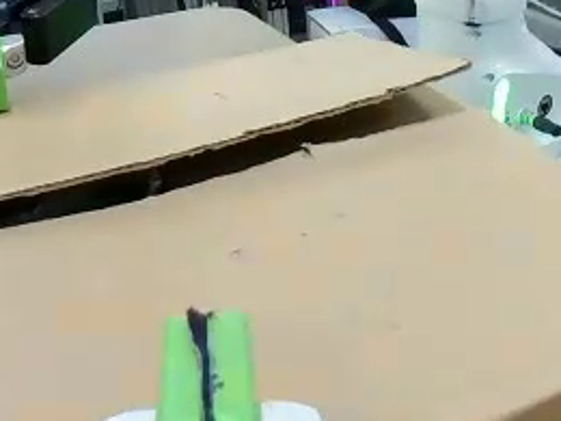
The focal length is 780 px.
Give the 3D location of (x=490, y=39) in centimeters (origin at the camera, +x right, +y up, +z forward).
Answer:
(20.6, 15.9, 72.4)

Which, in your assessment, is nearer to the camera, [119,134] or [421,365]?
[421,365]

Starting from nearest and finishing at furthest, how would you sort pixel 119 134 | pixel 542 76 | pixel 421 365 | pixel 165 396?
pixel 165 396 < pixel 421 365 < pixel 119 134 < pixel 542 76

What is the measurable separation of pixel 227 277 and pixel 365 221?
0.160 feet

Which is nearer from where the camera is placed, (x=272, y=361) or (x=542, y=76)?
(x=272, y=361)

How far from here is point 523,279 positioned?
0.20 metres

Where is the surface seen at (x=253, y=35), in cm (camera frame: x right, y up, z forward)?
(-2.4, 16.8, 74.1)

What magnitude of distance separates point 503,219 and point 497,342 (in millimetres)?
58

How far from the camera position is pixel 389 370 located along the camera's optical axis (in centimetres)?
17.9

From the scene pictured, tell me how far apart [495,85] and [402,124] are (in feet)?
1.56

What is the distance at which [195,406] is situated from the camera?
5.28 inches

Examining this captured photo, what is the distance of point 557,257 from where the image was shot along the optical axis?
0.21 m

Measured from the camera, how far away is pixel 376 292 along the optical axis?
206 millimetres

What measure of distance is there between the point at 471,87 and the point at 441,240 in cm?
55.4

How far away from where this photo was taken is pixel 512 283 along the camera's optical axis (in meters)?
0.20

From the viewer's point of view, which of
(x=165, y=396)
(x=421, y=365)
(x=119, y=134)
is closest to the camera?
(x=165, y=396)

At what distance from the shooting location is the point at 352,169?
0.27 meters

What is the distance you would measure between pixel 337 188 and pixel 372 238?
0.03m

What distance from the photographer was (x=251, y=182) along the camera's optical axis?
259mm

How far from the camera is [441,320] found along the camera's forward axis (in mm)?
194

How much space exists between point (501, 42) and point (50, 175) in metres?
0.58

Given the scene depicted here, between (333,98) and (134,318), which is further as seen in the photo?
(333,98)

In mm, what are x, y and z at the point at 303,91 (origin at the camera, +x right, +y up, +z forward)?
(9, 47, 308)
